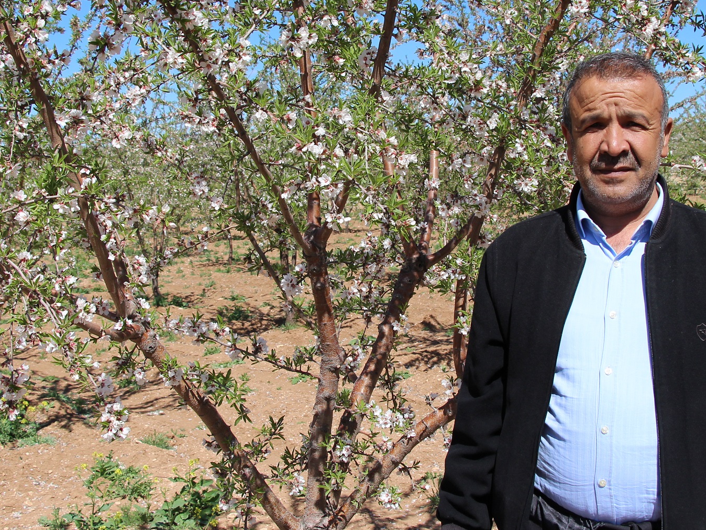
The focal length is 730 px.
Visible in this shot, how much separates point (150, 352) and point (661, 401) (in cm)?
188

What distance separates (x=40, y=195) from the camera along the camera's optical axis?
275 centimetres

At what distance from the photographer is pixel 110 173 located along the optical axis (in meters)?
3.42

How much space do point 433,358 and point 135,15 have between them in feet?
26.9

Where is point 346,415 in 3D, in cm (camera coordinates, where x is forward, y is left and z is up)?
(340, 2, -69)

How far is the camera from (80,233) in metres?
3.38

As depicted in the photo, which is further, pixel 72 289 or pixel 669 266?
pixel 72 289

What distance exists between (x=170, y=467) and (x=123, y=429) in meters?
4.40

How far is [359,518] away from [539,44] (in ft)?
13.7

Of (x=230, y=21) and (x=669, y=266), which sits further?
(x=230, y=21)

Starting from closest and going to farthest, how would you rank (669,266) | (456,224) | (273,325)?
(669,266) < (456,224) < (273,325)

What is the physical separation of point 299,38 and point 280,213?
2.72 ft

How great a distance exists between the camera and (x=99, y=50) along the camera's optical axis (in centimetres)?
261

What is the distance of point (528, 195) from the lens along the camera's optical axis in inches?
131

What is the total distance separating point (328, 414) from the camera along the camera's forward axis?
3.27m

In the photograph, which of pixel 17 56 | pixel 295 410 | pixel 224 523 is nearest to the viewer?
pixel 17 56

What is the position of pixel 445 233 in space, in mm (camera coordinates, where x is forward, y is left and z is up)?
(3426, -442, 153)

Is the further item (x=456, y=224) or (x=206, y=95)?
(x=456, y=224)

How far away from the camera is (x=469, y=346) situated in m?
2.03

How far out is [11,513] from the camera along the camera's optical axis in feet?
20.0

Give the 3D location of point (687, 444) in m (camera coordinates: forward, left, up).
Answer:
(1.73, -0.80, -0.43)

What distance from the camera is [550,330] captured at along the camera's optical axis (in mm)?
1845

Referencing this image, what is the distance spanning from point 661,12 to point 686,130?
16.2 metres
